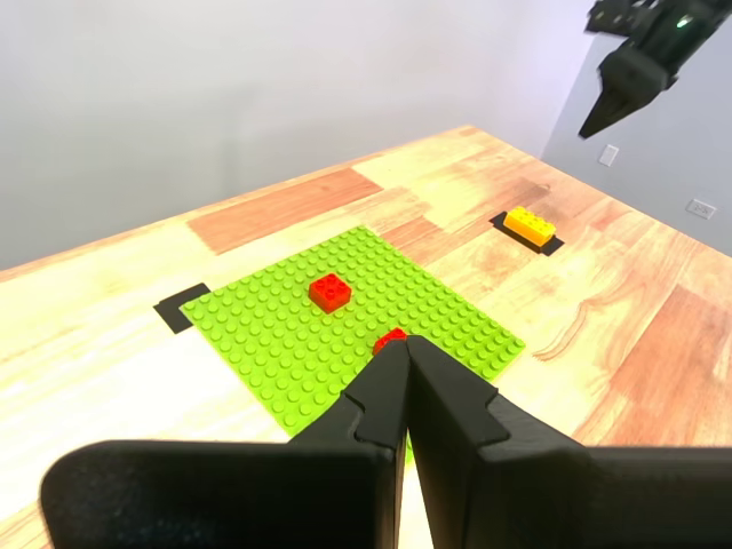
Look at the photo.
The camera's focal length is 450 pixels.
**Question:** Could you estimate how far the surface at x=555, y=24 is from the camera?
**Answer:** The scene depth at the surface at x=555, y=24 is 201.6 cm.

**Question:** closest to cam between the surface at x=356, y=387 and the surface at x=320, y=200?
**Answer:** Looking at the surface at x=356, y=387 and the surface at x=320, y=200, what sits nearer the lens is the surface at x=356, y=387.

**Question:** Please compare the surface at x=530, y=62 and the surface at x=254, y=398 and say which is nearer to the camera.
**Answer:** In this photo, of the surface at x=530, y=62 and the surface at x=254, y=398, the one closer to the camera is the surface at x=254, y=398.

**Question:** What depth would a depth sensor at the camera report for the surface at x=502, y=183?
**Answer:** The range from the camera to the surface at x=502, y=183 is 75.9 cm.

**Question:** Say the depth of the surface at x=286, y=207.
**Answer:** The distance between the camera and the surface at x=286, y=207 comes out to 59.9 cm.

